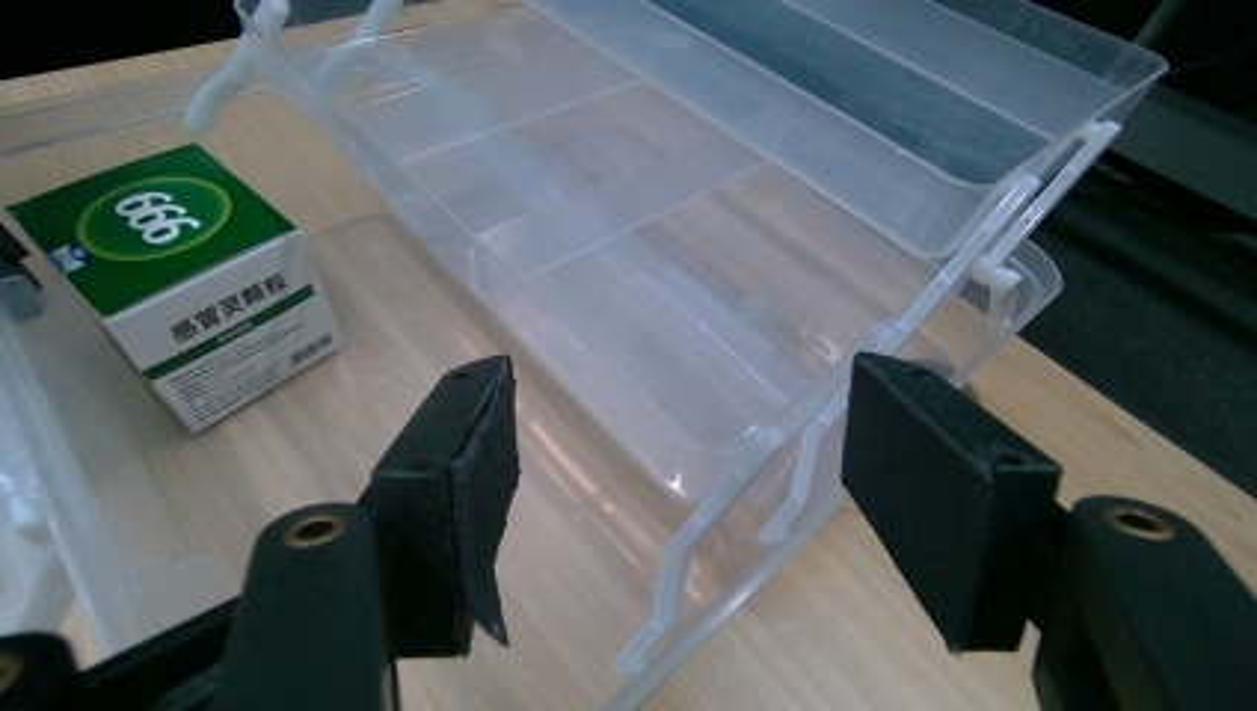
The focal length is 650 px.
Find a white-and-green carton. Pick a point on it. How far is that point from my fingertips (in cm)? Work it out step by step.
Where the fingertips would meet: pixel (678, 392), depth ≈ 11.2 cm
White-and-green carton: pixel (176, 250), depth ≈ 25.8 cm
Forward = object depth - fingertip depth = 25.8 - 11.2 = 14.6 cm
Right of the fingertips ≈ -19.1 cm
Down from the fingertips ≈ -4.9 cm
Distance = sqrt(forward^2 + right^2 + down^2) = sqrt(14.6^2 + (-19.1)^2 + (-4.9)^2) = 24.5 cm
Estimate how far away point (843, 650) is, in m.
0.261
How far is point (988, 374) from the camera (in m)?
0.368
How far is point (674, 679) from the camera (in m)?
0.247
